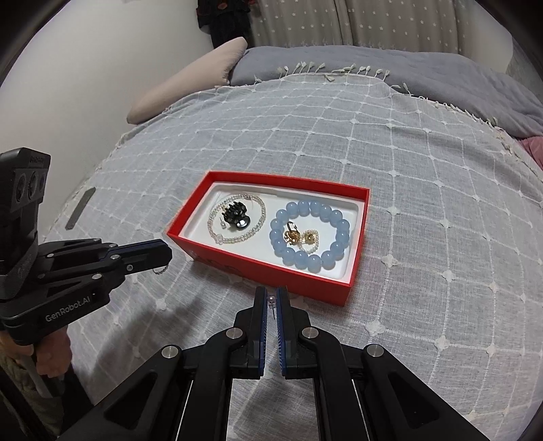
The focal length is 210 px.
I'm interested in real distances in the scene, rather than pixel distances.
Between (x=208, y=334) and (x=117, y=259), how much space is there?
0.371 feet

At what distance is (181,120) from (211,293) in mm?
611

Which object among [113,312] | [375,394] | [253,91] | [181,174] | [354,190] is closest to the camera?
[375,394]

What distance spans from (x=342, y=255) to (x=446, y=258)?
0.437 feet

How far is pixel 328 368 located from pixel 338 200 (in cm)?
15.5

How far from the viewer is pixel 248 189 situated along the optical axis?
22.4cm

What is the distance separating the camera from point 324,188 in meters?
0.19

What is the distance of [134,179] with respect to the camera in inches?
16.34

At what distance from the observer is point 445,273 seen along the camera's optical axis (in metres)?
0.16

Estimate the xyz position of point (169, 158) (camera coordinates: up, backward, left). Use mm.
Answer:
(187, -416, 238)

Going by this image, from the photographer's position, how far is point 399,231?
0.660ft

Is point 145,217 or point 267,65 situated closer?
point 145,217

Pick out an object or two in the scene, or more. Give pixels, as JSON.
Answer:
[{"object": "tiny pearl stud earring", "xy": [271, 300]}]

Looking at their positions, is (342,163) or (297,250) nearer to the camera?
(297,250)

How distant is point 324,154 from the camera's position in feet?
0.97

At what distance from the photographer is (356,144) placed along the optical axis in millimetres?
297

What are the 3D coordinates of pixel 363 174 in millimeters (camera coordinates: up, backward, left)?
(89, -257, -124)

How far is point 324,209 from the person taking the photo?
0.18 m
